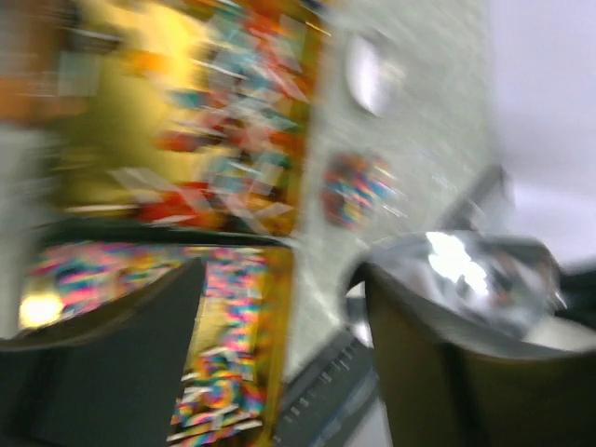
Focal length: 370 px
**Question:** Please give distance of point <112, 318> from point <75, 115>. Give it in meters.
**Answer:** 0.175 meters.

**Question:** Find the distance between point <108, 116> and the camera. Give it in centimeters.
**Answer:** 22.5 centimeters.

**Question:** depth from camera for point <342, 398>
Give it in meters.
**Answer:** 0.435 meters.

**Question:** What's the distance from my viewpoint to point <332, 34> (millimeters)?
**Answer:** 356 millimeters.

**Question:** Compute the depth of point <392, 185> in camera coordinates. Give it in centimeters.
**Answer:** 46.0 centimeters.

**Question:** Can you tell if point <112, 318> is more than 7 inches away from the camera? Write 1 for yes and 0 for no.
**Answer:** 0

